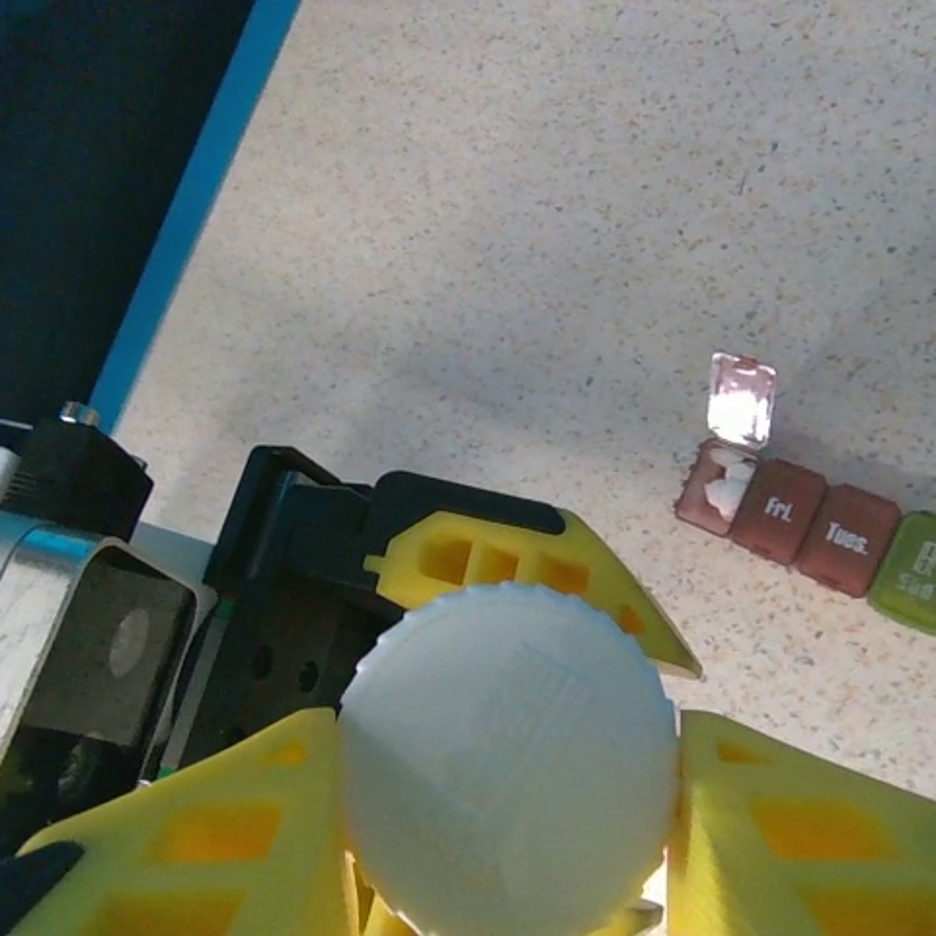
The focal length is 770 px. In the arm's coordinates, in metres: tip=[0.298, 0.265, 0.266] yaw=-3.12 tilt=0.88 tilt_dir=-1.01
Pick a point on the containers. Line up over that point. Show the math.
Containers: pixel (833, 533)
Going straight down, the gripper lands at: (515, 759)
Error right in the image ≈ 0.003 m
Error up in the image ≈ 0.063 m
Image right, in the arm's axes = (cos(yaw), sin(yaw)) = (cos(-3.12), sin(-3.12)) = (-1.000, -0.022)
Image up, in the arm's axes = (-sin(yaw), cos(yaw)) = (0.022, -1.000)
Move = error right × image right + error up × image up = 0.003 × (-1.000, -0.022) + 0.063 × (0.022, -1.000) = (-0.002, -0.063) m
Goal = tip + move = (0.298, 0.265) + (-0.002, -0.063) = (0.296, 0.202) m
Distance to move = √((-0.002)² + (-0.063)²) = 0.063 m
Lined up before the move (within 0.02 m)? 0.063 ≥ 0.02, so no
